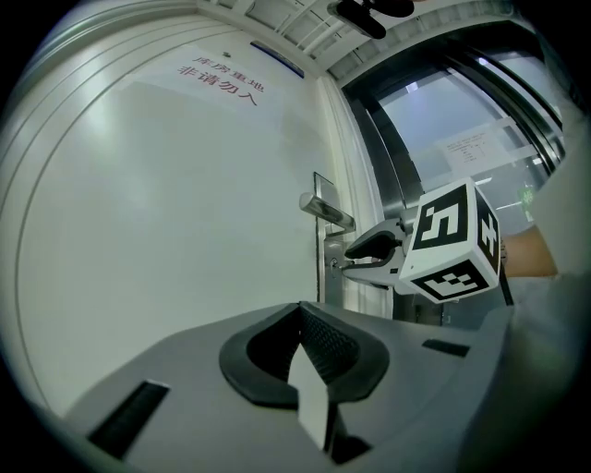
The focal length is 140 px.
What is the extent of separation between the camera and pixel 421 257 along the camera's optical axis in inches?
3.40

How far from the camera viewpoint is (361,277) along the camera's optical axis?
0.575ft

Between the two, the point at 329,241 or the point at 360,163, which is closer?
the point at 329,241

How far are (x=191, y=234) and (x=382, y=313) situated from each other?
1.329ft

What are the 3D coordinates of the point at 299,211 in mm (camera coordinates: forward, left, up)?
(239, -5, 43)

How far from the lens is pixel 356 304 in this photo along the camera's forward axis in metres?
0.26

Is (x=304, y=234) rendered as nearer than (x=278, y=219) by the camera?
No

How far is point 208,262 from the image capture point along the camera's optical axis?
0.13 meters

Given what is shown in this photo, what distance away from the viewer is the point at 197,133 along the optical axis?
0.14 m

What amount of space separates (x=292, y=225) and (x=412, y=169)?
0.71m

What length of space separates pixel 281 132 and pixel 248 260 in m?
0.26

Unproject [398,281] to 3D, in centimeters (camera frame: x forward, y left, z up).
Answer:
(12.5, -10.7, -4.8)

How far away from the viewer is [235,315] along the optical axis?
138mm

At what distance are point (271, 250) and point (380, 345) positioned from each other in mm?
161

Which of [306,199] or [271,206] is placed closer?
[306,199]

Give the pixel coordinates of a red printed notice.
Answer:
(223, 78)

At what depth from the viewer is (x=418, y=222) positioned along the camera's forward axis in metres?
0.11

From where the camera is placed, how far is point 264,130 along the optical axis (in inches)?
8.67
